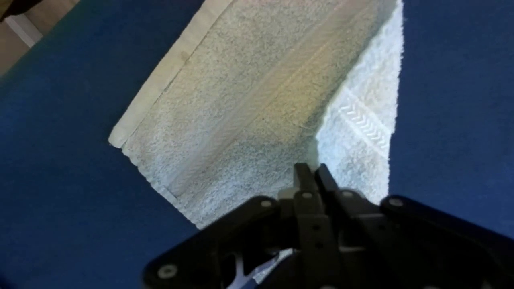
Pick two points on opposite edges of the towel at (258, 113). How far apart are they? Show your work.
Actual size: about 20.3 cm
Edges: (124, 113), (395, 113)
Size in the image = 395 - 124 = 271 px
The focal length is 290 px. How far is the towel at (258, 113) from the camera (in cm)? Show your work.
Distance = focal length * actual size / size in the image = 290 * 20.3 / 271 = 21.7 cm
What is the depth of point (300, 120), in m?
0.217
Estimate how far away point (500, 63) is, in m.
0.194
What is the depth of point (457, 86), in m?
0.202
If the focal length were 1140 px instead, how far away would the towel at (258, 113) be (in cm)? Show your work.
Distance = focal length * actual size / size in the image = 1140 * 20.3 / 271 = 85.4 cm
